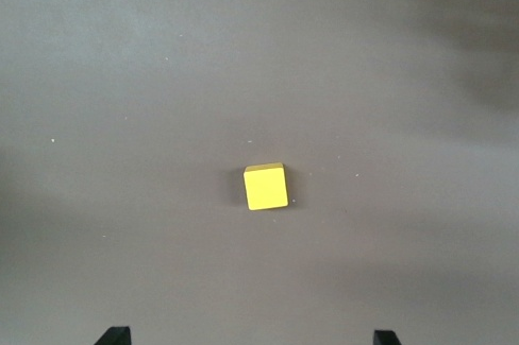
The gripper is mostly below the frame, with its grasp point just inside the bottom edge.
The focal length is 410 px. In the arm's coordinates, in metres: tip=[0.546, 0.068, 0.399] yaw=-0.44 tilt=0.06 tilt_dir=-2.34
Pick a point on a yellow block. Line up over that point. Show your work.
Yellow block: at (265, 178)
Going straight down, the gripper lands at: (277, 188)
Offset right in the picture ≈ -0.015 m
Offset up in the picture ≈ 0.013 m
Picture right, in the arm's axes = (cos(yaw), sin(yaw)) = (cos(-0.44), sin(-0.44)) = (0.905, -0.426)
Picture up, in the arm's axes = (-sin(yaw), cos(yaw)) = (0.426, 0.905)
Move = offset right × picture right + offset up × picture up = -0.015 × (0.905, -0.426) + 0.013 × (0.426, 0.905) = (-0.008, 0.018) m
Goal = tip + move = (0.546, 0.068) + (-0.008, 0.018) = (0.538, 0.086) m
Length of the move = √((-0.008)² + 0.018²) = 0.01970 m
Lined up already (within 0.02 m)? 0.01970 < 0.02, so yes
